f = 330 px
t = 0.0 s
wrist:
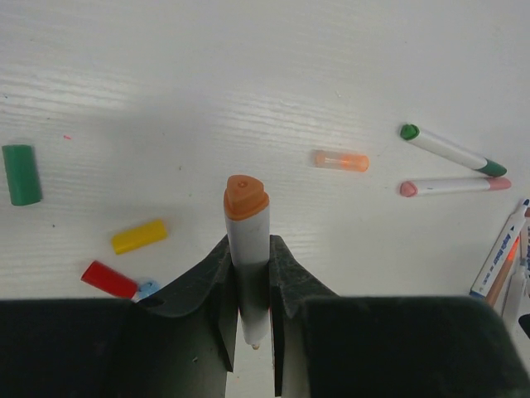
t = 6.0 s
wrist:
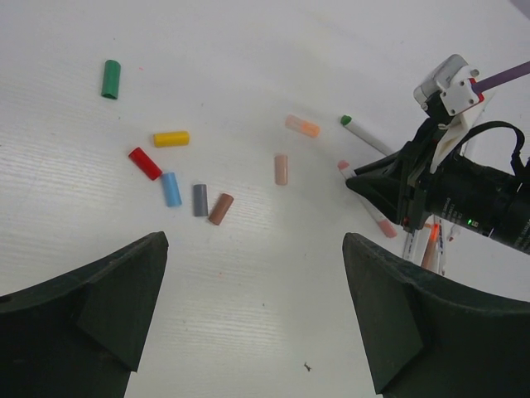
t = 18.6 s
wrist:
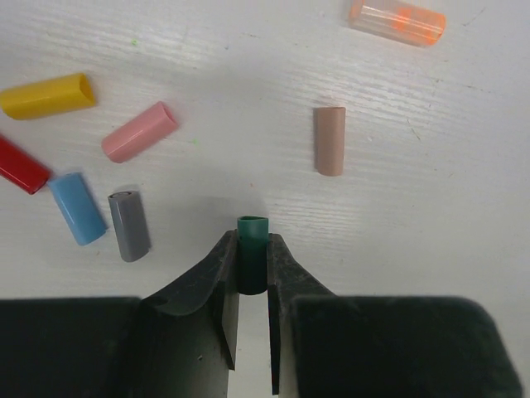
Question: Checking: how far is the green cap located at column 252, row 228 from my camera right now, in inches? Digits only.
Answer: 5.1

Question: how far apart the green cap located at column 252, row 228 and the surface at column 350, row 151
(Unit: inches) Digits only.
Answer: 2.5

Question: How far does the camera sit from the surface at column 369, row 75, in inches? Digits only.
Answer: 5.7

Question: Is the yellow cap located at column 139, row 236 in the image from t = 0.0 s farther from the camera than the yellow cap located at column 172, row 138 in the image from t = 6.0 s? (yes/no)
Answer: No

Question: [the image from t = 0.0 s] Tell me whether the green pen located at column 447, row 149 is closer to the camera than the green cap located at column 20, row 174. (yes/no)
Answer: No

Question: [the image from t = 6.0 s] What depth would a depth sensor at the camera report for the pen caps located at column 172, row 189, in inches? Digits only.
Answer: 11.5

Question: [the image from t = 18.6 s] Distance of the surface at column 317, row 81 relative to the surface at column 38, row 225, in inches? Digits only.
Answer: 5.6

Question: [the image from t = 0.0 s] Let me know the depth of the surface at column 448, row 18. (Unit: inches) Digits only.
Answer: 9.6

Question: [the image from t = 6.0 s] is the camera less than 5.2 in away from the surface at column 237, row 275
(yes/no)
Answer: No

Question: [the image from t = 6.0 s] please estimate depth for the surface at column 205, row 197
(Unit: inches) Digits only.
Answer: 12.1

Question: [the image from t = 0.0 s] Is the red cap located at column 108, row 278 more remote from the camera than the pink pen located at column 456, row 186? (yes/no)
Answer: No

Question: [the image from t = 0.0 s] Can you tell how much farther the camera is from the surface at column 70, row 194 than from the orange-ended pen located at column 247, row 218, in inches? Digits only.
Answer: 3.2

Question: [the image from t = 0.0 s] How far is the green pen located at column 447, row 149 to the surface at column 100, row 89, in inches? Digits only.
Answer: 10.2

